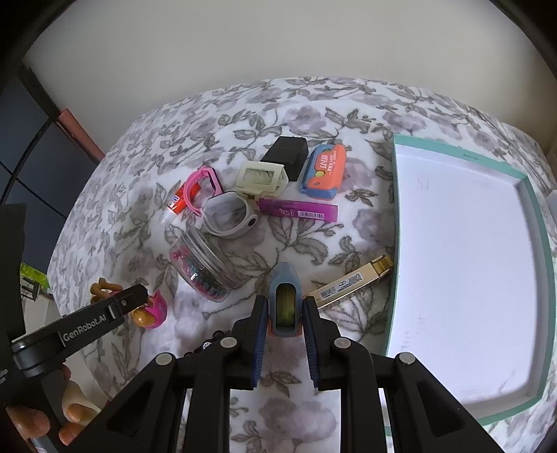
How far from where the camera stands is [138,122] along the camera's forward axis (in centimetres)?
55.0

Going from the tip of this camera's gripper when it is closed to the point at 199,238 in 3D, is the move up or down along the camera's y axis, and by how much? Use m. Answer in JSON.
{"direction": "up", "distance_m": 0.042}

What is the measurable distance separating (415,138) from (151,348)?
0.397m

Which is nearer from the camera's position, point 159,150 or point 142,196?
point 142,196

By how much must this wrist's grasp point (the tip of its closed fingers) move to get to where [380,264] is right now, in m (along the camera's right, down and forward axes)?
(0.080, -0.021, 0.034)

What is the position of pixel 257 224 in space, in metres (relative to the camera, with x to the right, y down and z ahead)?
(-0.027, -0.023, 0.231)

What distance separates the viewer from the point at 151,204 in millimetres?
298

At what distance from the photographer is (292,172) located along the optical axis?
0.755 feet

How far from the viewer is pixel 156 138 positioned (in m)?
0.411

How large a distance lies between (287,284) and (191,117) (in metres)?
0.478

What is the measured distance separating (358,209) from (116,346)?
35.8 centimetres

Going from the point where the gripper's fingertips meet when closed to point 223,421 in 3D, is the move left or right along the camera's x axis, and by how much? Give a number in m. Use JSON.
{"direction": "left", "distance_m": 0.018}

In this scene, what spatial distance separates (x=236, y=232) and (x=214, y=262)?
2.58 inches

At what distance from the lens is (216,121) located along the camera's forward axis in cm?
35.8

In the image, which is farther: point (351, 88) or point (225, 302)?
point (351, 88)

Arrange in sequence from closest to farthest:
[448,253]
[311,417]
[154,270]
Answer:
[311,417], [448,253], [154,270]

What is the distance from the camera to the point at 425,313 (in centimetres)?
15.0

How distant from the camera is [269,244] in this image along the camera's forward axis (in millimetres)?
217

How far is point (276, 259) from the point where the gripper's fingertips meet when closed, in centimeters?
8.3

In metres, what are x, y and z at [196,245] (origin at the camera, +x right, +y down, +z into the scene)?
(-0.065, 0.000, 0.156)

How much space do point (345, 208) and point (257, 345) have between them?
0.171m

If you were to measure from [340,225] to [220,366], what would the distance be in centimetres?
17.4

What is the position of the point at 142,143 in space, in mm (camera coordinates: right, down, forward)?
(-369, -269, 432)

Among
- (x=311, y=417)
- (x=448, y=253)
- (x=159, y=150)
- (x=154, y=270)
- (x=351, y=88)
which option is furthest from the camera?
(x=159, y=150)

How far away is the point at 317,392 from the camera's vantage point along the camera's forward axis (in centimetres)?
14.9

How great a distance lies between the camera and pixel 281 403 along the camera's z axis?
15.0cm
